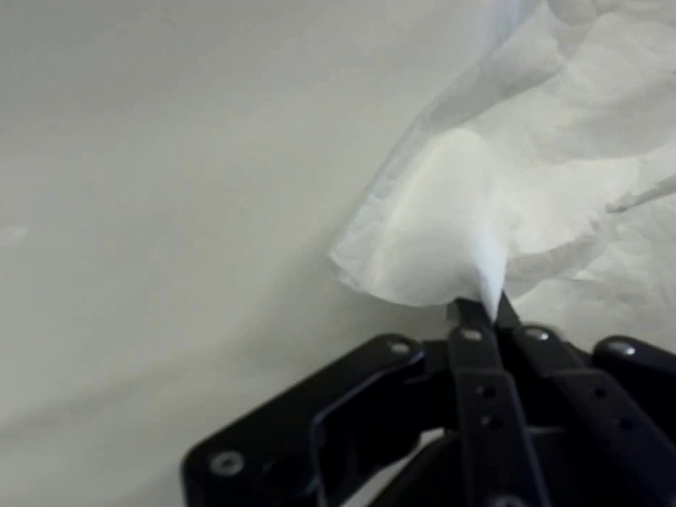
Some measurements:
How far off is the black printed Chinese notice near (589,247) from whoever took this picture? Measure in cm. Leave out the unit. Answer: not in the image
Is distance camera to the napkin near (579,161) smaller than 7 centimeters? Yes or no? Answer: no
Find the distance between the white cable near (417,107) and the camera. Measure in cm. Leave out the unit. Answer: not visible
